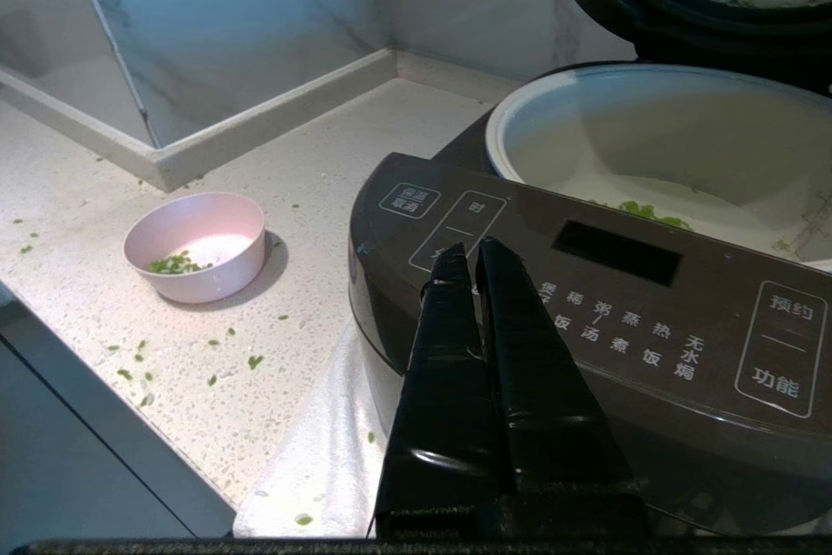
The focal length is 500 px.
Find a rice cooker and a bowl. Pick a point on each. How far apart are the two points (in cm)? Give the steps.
Rice cooker: at (704, 195), depth: about 40.3 cm
Bowl: at (208, 224), depth: about 48.6 cm
Difference across the image: about 44.5 cm
Depth difference = 48.6 - 40.3 = 8.3 cm
Distance = sqrt(difference across the image^2 + depth difference^2) = sqrt(44.5^2 + 8.3^2) = 45.3 cm
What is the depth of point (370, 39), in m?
0.74
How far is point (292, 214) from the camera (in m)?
0.53
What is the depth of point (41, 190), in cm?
56.3
